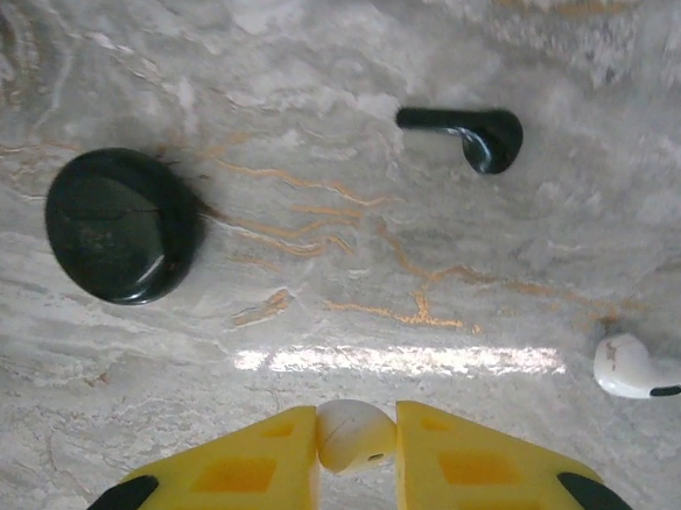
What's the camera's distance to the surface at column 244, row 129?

around 138 millimeters

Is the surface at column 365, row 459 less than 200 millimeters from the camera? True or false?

true

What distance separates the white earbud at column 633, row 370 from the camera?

around 114 millimeters

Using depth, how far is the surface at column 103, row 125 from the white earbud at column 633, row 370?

around 173 millimeters

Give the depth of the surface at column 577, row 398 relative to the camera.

around 132 millimeters

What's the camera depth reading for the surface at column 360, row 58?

around 124 millimeters

